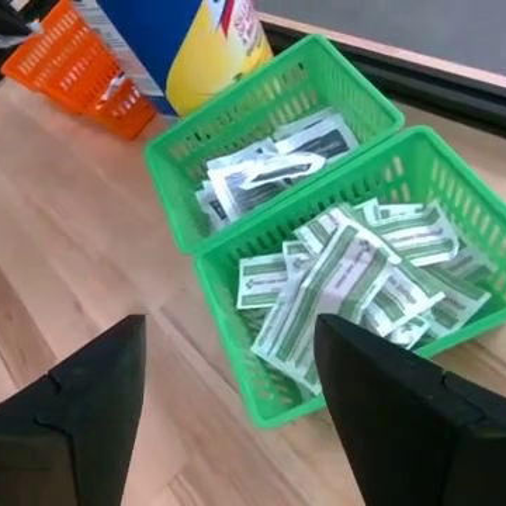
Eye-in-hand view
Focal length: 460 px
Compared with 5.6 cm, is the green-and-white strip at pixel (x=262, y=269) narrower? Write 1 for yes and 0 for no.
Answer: 1
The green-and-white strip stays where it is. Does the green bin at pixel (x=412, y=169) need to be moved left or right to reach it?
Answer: Left
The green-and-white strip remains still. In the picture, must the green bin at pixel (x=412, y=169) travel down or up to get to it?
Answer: Down
